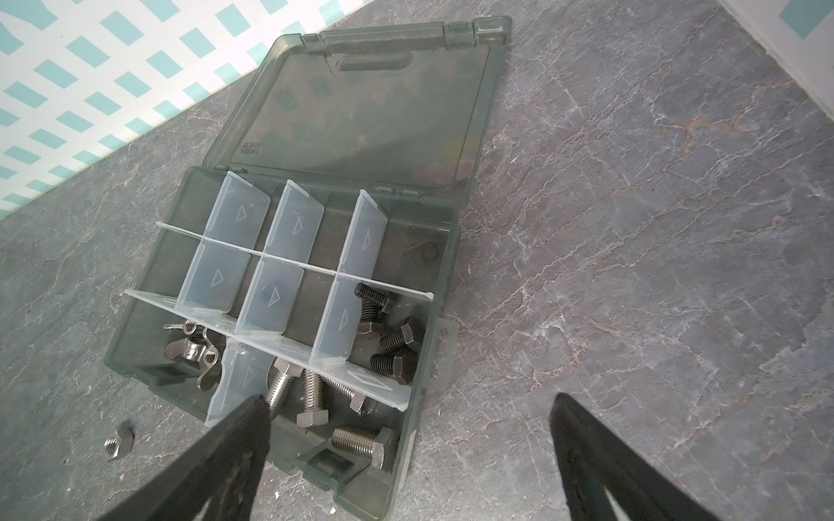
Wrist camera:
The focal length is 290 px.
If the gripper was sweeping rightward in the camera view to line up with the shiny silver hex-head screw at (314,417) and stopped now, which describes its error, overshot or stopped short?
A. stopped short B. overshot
B
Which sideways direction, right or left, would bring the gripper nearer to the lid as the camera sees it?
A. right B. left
B
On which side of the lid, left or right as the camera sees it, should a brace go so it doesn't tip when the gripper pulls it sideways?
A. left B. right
B
